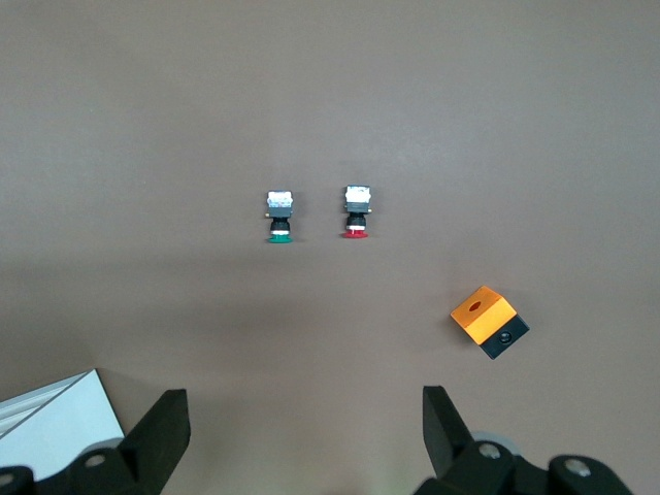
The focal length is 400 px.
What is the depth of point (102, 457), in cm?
10.5
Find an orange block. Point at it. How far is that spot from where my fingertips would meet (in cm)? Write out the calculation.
Where the fingertips would meet: pixel (306, 394), depth ≈ 16.4 cm
Orange block: pixel (485, 311), depth ≈ 56.5 cm
Ahead = object depth - fingertip depth = 56.5 - 16.4 = 40.1 cm
Right of the fingertips ≈ 22.8 cm
Down from the fingertips ≈ 3.0 cm
Distance = sqrt(ahead^2 + right^2 + down^2) = sqrt(40.1^2 + 22.8^2 + 3.0^2) = 46.2 cm
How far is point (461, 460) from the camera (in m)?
0.104
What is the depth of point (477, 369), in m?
0.656
